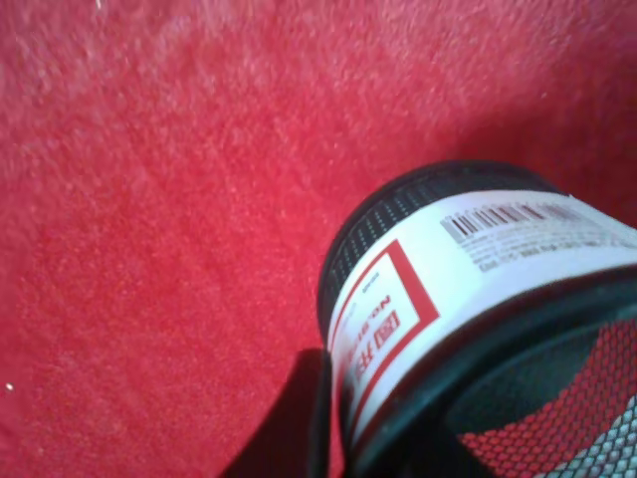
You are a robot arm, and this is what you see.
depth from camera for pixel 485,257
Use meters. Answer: I'd say 0.092 meters.
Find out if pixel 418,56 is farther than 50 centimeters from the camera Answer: No
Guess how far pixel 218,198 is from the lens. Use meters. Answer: Pixel 218,198 sits about 0.254 meters away.
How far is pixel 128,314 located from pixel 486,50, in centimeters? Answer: Roughly 18.8 centimeters in a straight line.
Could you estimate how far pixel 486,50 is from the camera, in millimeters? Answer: I'd estimate 236 millimeters.
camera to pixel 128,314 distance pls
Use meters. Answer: Depth: 0.272 meters.
